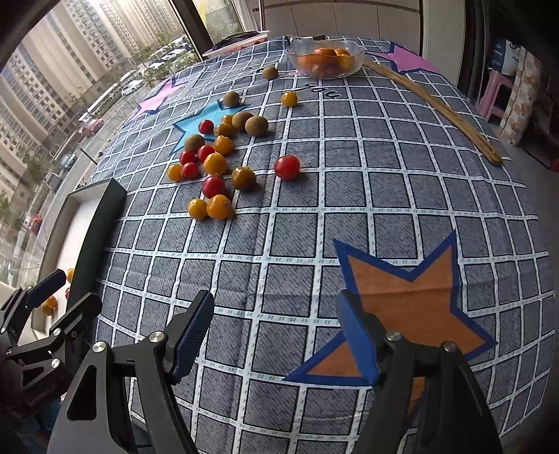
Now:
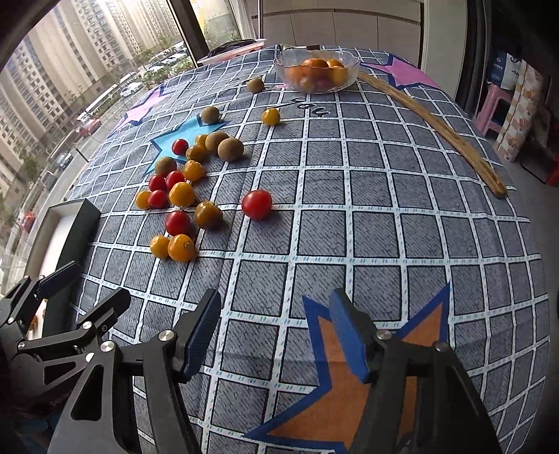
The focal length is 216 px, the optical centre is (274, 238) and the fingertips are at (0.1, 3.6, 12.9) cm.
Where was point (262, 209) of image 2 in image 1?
[292, 170]
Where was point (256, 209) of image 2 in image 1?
[288, 170]
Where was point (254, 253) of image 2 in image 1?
[287, 207]
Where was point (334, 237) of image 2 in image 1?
[354, 192]
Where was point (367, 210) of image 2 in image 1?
[380, 171]
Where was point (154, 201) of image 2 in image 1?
[187, 172]
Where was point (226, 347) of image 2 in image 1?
[267, 289]
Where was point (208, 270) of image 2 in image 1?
[245, 224]
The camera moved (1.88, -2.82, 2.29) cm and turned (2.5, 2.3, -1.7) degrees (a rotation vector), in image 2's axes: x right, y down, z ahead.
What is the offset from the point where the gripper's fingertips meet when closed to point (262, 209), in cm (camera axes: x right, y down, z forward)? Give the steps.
Match in image 1: (292, 170)
Lens distortion: too large to triangulate
Depth ≈ 15.5 cm
Right of the camera = (x - centre x) * depth / focal length = (262 - 274) * 15.5 / 216 = -0.9 cm
Down from the camera = (y - centre y) * depth / focal length = (209 - 238) * 15.5 / 216 = -2.1 cm
From the fingertips = (right, down, depth) - fingertips = (-0.9, -2.1, 15.5) - (0.1, 3.6, 12.9) = (-1.0, -5.7, 2.6) cm
Between the fingers? no
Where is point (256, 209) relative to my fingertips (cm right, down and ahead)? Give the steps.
Match in image 1: (288, 170)
Lens distortion: too large to triangulate
Depth ≈ 15.5 cm
Right of the camera = (x - centre x) * depth / focal length = (256 - 274) * 15.5 / 216 = -1.3 cm
Down from the camera = (y - centre y) * depth / focal length = (209 - 238) * 15.5 / 216 = -2.1 cm
From the fingertips = (right, down, depth) - fingertips = (-1.3, -2.1, 15.5) - (0.1, 3.6, 12.9) = (-1.4, -5.7, 2.6) cm
Between the fingers? no
